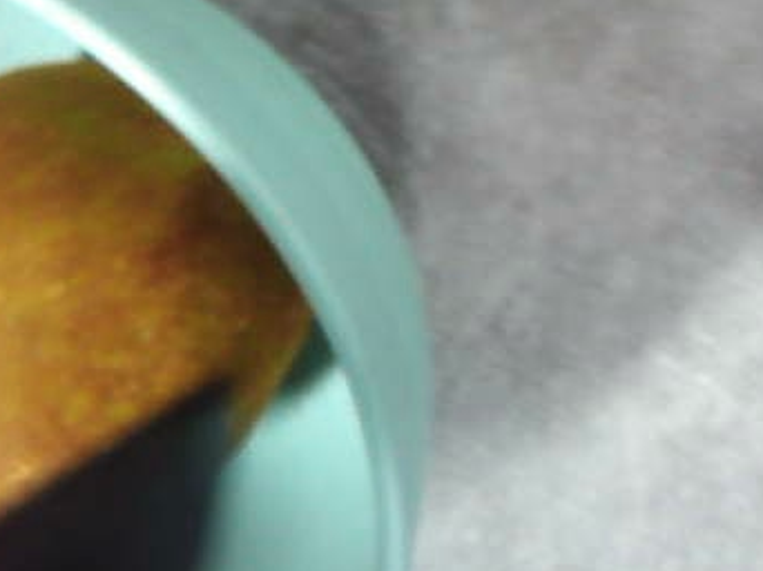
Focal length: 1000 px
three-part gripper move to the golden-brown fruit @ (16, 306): 54 millimetres left / 20 millimetres up / 10 millimetres back
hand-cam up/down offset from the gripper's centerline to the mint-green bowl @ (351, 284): 27 millimetres up
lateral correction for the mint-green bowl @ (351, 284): 18 millimetres left
